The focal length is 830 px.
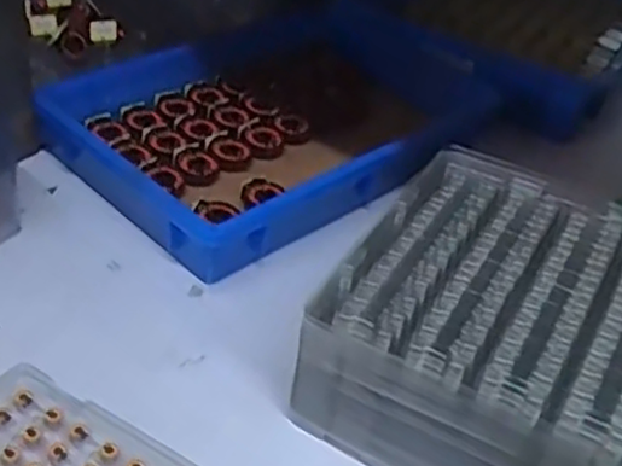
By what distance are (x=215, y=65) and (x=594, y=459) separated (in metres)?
0.565

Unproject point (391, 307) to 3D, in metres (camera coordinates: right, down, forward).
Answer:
(0.049, 0.045, 0.512)

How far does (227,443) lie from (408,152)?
32.8 centimetres

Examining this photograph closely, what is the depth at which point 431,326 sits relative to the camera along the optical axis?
501 millimetres

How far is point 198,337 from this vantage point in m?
0.592

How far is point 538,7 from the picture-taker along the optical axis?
1080 mm

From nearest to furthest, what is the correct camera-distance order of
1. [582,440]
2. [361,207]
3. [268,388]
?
1. [582,440]
2. [268,388]
3. [361,207]

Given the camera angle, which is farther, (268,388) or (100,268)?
(100,268)

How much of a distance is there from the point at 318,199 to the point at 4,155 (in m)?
0.250

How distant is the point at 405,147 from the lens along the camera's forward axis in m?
0.737

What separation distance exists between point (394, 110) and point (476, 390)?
0.439 metres

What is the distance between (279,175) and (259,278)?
0.150 meters

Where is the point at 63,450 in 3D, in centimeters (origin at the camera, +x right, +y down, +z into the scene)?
(-14.8, 13.1, 48.7)

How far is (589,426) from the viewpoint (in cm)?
45.3

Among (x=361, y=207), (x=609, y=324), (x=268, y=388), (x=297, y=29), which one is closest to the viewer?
(x=609, y=324)

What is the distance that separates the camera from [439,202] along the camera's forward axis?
0.604 m

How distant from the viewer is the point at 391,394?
48.6 cm

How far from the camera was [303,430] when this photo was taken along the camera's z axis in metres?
0.546

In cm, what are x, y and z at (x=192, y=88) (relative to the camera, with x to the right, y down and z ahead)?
(-12.0, -14.6, 83.7)

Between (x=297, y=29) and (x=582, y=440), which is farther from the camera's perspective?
(x=297, y=29)

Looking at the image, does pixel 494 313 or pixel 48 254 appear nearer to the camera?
pixel 494 313

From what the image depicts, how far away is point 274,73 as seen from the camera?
0.870m

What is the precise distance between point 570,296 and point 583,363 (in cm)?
5.7
